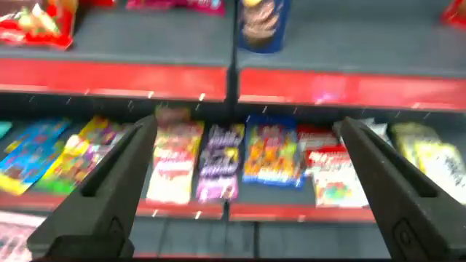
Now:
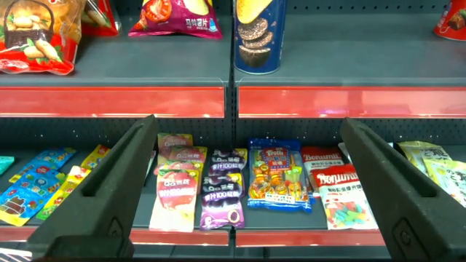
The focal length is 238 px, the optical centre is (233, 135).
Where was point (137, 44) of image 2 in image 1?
[136, 15]
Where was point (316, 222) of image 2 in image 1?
[306, 197]
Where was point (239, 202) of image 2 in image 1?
[234, 177]
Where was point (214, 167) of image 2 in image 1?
[211, 141]
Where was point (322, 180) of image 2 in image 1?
[315, 158]
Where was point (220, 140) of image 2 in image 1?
[218, 113]
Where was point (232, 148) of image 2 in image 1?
[230, 123]
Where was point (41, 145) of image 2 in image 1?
[38, 112]
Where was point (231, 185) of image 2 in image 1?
[227, 160]
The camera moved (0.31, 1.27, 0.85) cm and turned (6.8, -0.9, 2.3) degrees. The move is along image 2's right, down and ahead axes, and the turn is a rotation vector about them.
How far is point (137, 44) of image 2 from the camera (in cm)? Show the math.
In image 1: (136, 15)
Lens distortion: small
Without the rotation = (136, 15) rotated by (-6.8, 0.9, -2.3) degrees = (141, 53)
Disparity in y = 53 - 44 = 9 px, too small to triangulate
Estimated depth ≈ 40.4 cm
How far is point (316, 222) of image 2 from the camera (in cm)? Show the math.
In image 1: (306, 197)
Lens distortion: small
Without the rotation = (306, 197) rotated by (-6.8, 0.9, -2.3) degrees = (316, 225)
Disparity in y = 225 - 222 = 3 px, too small to triangulate
Estimated depth ≈ 59.3 cm
